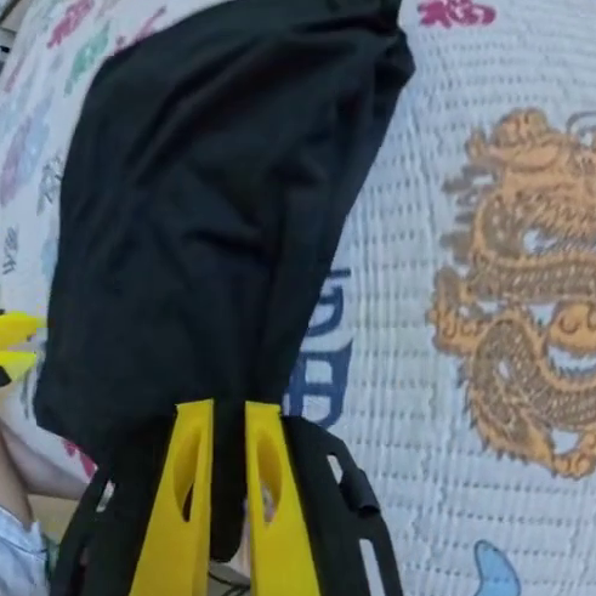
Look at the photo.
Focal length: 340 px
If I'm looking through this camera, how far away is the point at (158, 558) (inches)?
1.9 inches.
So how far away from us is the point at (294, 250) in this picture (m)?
0.160 metres.
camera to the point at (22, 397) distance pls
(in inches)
10.9 inches.
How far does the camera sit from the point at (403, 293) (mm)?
142 millimetres.
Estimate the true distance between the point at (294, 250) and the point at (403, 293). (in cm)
5.1 centimetres.
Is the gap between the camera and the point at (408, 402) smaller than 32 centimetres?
Yes.
